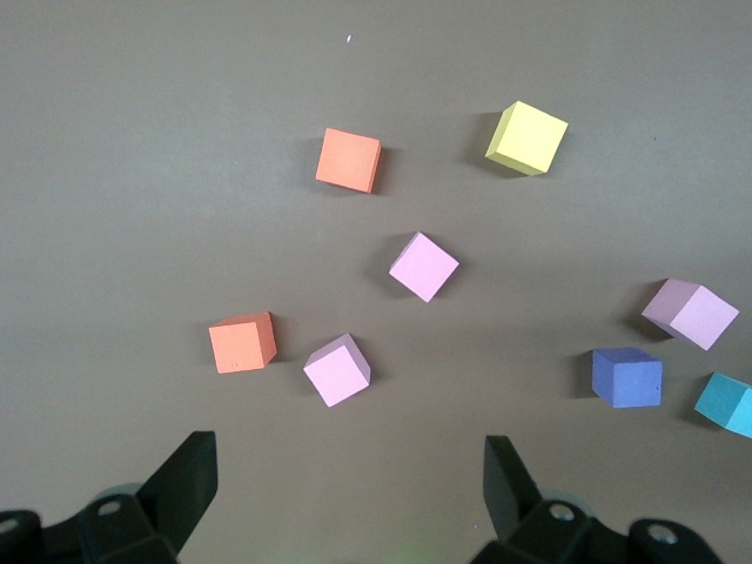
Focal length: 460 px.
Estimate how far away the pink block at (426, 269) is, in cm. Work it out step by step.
Physical size ≈ 6.1 cm
Opposite edges: (403, 251), (444, 283)
Apparent size = sqrt((444 - 403)^2 + (283 - 251)^2) = 52 px
Depth = focal length * physical size / apparent size = 460 * 6.1 / 52 = 54.0 cm
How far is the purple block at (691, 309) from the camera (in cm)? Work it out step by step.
Physical size ≈ 6.5 cm
Opposite edges: (674, 335), (707, 289)
Apparent size = sqrt((707 - 674)^2 + (335 - 289)^2) = 57 px
Depth = focal length * physical size / apparent size = 460 * 6.5 / 57 = 52.5 cm
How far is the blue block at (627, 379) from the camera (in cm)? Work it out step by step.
Physical size ≈ 7.7 cm
Opposite edges: (627, 348), (627, 407)
Apparent size = 407 - 348 = 59 px
Depth = focal length * physical size / apparent size = 460 * 7.7 / 59 = 60.0 cm
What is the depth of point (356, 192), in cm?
58.6
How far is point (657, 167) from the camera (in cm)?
57.4
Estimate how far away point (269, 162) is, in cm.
58.2
